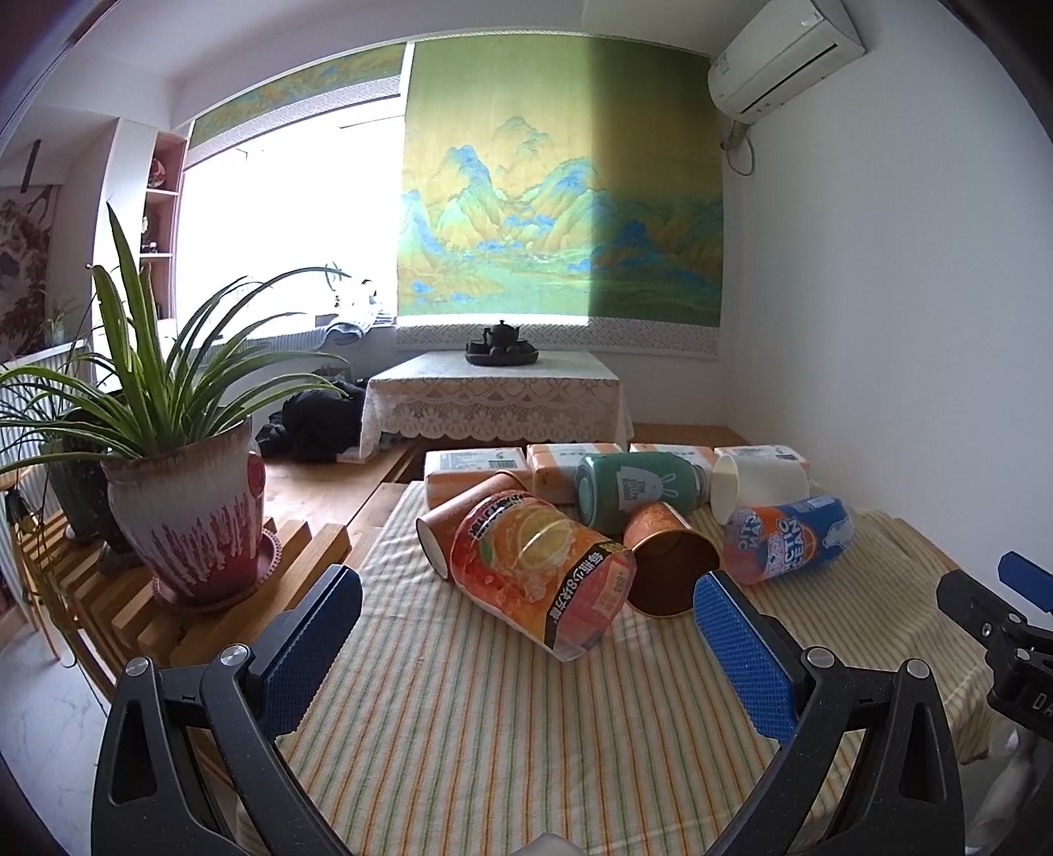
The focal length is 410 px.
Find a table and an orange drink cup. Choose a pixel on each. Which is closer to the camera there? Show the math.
Table: pixel (461, 725), depth ≈ 18.3 cm
Orange drink cup: pixel (540, 573), depth ≈ 21.3 cm
Depths: 18.3 < 21.3
Closer: table
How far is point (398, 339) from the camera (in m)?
1.687
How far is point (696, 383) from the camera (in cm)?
176.4
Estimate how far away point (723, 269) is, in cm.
156.3
